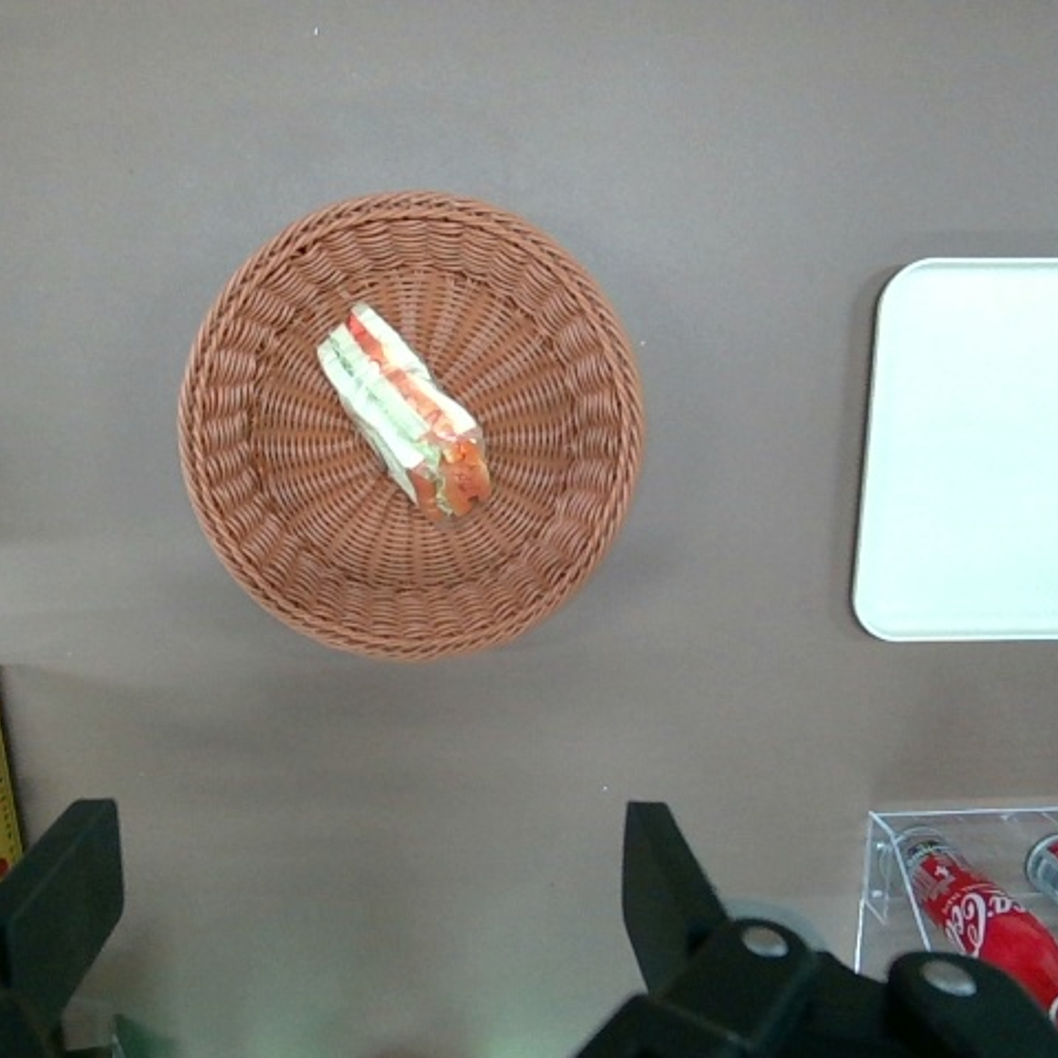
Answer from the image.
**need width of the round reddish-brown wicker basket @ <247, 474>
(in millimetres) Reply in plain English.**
Around 293 mm, I'd say.

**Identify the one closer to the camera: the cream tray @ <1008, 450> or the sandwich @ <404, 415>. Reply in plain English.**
The nearer one is the sandwich.

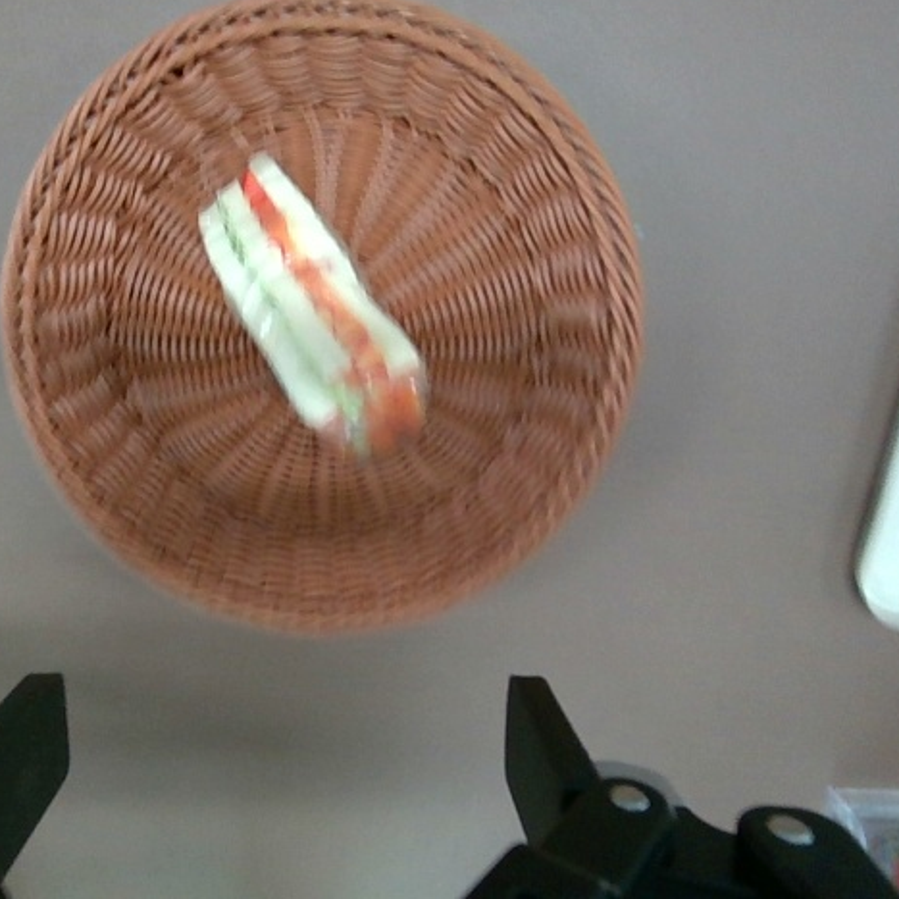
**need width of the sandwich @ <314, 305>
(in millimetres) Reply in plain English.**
Around 48 mm, I'd say.

